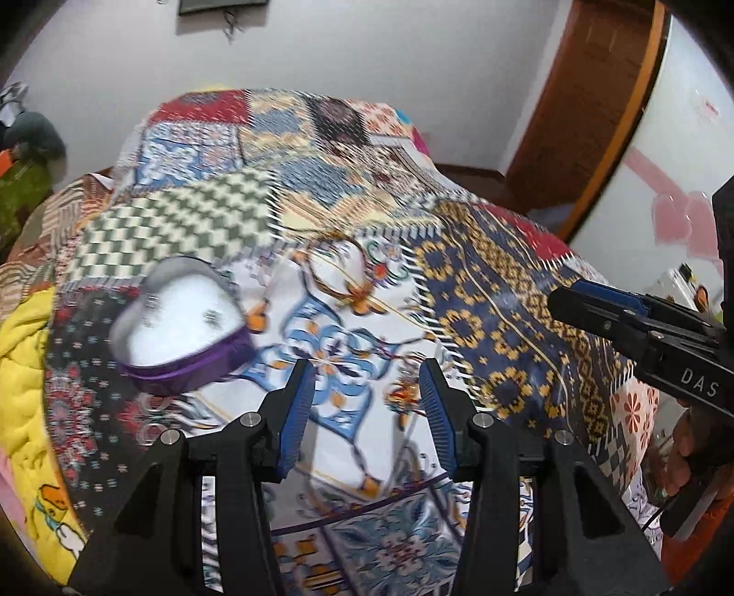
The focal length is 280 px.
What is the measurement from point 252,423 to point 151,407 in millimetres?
127

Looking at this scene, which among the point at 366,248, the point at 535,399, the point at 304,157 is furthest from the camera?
the point at 304,157

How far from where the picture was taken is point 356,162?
0.558 meters

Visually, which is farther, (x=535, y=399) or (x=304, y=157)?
(x=304, y=157)

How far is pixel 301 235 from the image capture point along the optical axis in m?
0.232

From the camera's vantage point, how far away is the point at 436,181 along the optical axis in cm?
57.6

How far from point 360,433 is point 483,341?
135mm

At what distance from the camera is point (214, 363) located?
150mm

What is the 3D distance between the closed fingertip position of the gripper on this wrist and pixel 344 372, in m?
0.058

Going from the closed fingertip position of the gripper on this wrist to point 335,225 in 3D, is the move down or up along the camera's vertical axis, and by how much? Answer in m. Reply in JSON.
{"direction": "up", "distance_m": 0.100}

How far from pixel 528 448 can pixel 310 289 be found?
0.602ft

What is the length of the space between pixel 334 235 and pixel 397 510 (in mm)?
213

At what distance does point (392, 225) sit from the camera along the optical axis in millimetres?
263

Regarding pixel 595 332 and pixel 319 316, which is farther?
pixel 319 316

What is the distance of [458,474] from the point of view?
6.4 cm

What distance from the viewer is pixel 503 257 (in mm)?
267

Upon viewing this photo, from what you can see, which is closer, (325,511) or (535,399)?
(325,511)

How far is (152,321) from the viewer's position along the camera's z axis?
0.501ft

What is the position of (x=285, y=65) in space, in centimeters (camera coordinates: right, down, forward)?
(-38.9, -108.5, 95.5)

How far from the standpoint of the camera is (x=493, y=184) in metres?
1.998

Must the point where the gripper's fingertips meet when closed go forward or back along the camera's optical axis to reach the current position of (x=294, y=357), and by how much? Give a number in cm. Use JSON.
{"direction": "forward", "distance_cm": 5.3}

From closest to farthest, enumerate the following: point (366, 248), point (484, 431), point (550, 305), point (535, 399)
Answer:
point (484, 431) → point (550, 305) → point (535, 399) → point (366, 248)

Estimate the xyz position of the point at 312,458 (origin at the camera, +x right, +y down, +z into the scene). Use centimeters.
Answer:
(-3.2, 9.4, 14.1)

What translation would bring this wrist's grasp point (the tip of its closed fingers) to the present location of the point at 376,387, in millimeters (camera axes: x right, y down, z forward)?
(6, 27, 52)

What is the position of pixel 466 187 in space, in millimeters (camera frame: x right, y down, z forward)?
(705, -778, 1838)

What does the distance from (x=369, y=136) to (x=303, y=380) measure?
0.668 m

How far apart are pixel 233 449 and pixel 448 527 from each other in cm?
14.1
